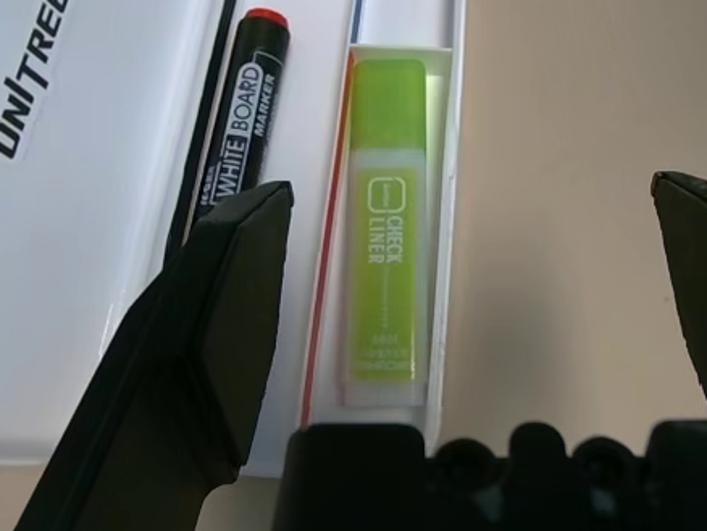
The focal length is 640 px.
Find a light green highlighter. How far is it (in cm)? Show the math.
Location: (386, 302)
Opposite edges: (385, 60), (385, 405)
Size in pixels = 405 - 60 = 345 px
Actual size: about 11.1 cm
Distance from the camera = focal length * actual size / size in pixels = 640 * 11.1 / 345 = 20.6 cm
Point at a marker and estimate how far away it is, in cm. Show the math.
Location: (242, 117)
Opposite edges: (218, 111), (270, 123)
Size in pixels = sqrt((270 - 218)^2 + (123 - 111)^2) = 53 px
Actual size: about 1.7 cm
Distance from the camera = focal length * actual size / size in pixels = 640 * 1.7 / 53 = 20.5 cm
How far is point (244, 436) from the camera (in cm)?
9.2
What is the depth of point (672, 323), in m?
0.193
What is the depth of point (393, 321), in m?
0.186
